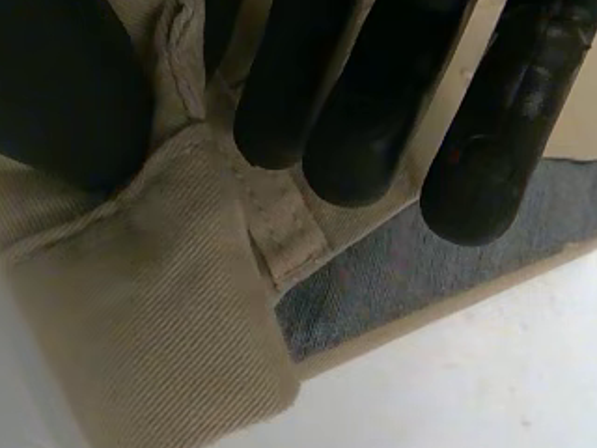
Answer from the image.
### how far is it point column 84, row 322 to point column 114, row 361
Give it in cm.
Around 0.8 cm.

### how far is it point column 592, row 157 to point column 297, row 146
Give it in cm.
Around 12.0 cm.

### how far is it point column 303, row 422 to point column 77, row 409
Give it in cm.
Around 4.7 cm.

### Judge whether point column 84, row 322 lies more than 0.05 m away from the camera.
Yep

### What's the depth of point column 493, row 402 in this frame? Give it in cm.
About 17.7 cm from the camera.

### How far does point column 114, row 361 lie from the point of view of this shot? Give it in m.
Point column 114, row 361 sits about 0.122 m away.

